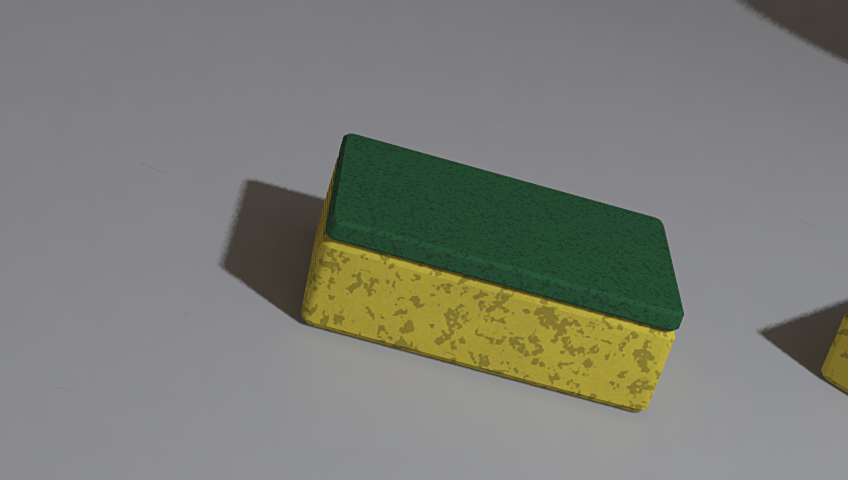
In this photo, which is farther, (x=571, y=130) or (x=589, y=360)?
(x=571, y=130)

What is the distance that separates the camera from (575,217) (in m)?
0.517

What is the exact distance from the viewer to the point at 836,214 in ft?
2.226

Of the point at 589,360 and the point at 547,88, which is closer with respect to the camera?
the point at 589,360

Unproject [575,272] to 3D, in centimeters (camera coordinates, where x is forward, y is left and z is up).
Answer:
(48.3, -4.0, -0.9)

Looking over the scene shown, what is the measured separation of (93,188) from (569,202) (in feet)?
0.444

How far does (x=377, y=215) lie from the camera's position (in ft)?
1.574

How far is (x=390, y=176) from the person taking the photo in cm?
50.6

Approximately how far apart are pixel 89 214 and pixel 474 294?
0.363 feet

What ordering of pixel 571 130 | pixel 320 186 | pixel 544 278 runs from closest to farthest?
pixel 544 278, pixel 320 186, pixel 571 130

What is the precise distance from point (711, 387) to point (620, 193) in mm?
129

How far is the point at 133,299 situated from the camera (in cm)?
47.0

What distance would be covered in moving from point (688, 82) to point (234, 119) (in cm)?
24.8

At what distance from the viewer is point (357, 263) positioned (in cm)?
47.5

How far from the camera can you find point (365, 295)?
1.570 ft

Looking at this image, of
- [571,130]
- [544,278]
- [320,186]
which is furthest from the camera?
[571,130]

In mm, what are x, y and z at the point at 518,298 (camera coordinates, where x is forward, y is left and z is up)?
(478, -25, -15)

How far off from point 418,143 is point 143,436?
230 mm

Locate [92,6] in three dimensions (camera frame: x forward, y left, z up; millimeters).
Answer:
(651, 117, 83)

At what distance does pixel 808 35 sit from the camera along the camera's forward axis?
897 millimetres

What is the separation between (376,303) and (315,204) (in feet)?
0.270

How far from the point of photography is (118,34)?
63.4 cm
